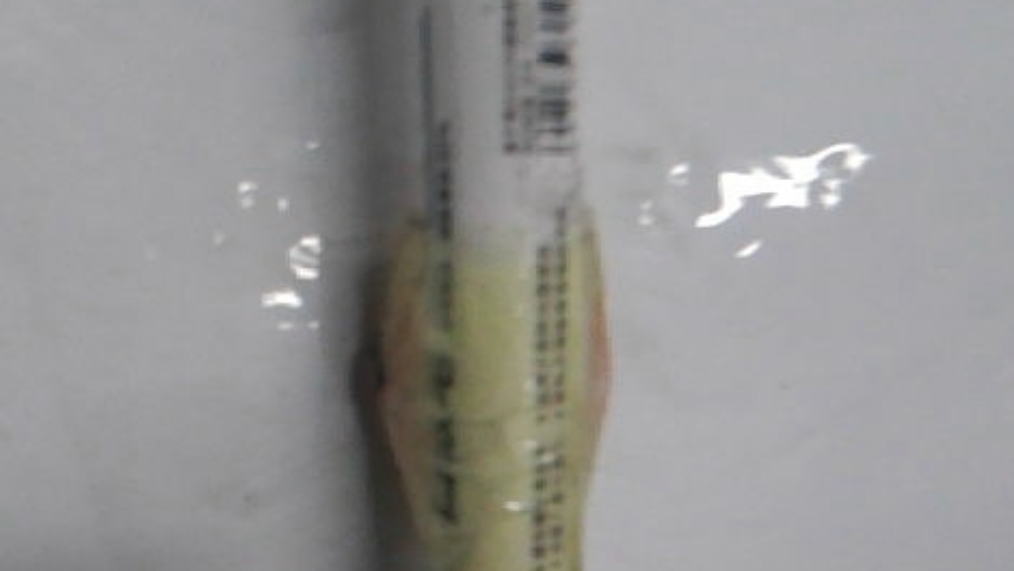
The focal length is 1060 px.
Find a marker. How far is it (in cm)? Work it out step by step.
Position in the image: (496, 468)
Edges: (383, 408), (604, 408)
Size in pixels = 604 − 383 = 221 px
Actual size ≈ 2.8 cm
Depth = focal length × actual size / size in pixels = 1060 × 2.8 / 221 = 13.4 cm
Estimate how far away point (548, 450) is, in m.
0.12
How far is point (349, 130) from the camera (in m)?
0.13
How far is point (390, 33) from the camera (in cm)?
13.3
